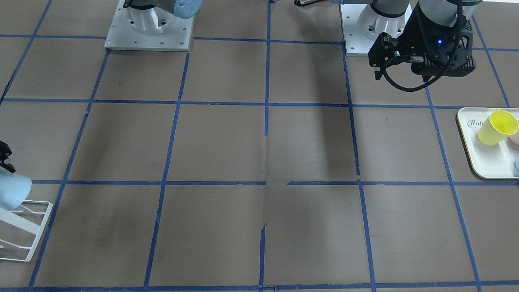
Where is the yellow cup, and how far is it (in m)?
(501, 124), 0.921 m
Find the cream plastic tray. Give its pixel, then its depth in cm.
(495, 161), 91.0 cm
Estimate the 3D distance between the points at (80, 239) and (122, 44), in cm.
58.2
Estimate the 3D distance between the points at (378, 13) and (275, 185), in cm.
60.7
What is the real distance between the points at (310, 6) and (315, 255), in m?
0.815
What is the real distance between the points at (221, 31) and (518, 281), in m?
1.047
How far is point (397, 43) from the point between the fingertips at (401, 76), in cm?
10.4
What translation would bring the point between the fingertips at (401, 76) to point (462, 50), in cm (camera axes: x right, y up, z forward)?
7.1, 2.8, -8.9
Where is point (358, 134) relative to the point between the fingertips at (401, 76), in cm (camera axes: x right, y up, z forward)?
-2.4, -11.1, 29.6
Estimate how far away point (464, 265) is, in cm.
77.1
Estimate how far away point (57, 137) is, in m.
0.890
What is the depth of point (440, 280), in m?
0.758
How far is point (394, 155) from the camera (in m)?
0.906
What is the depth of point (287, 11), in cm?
116.0
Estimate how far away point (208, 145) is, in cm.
90.1
